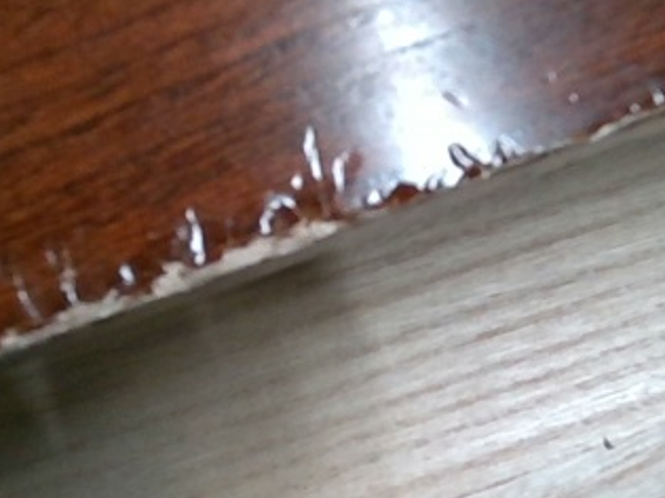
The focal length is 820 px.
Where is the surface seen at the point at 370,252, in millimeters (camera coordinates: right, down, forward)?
(9, 1, 182)

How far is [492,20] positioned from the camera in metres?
0.10

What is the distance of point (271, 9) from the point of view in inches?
3.89

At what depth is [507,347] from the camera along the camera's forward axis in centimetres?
18.0

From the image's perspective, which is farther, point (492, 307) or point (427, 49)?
point (492, 307)

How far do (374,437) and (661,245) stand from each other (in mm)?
79

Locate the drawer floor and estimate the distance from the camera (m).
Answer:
(530, 416), 0.178 m

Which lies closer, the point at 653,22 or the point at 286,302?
the point at 653,22

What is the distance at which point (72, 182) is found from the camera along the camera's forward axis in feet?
0.31

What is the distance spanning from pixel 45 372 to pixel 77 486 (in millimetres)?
25

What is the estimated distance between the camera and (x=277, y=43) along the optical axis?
98 mm

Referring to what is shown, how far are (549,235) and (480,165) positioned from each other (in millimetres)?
93

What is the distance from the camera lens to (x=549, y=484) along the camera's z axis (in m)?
0.18

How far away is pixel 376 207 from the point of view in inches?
3.76

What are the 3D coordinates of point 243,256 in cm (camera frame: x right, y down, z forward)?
(-1.0, 0.1, 9.4)

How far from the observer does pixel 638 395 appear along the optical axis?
180mm

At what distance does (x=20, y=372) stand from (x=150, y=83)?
10.1 cm
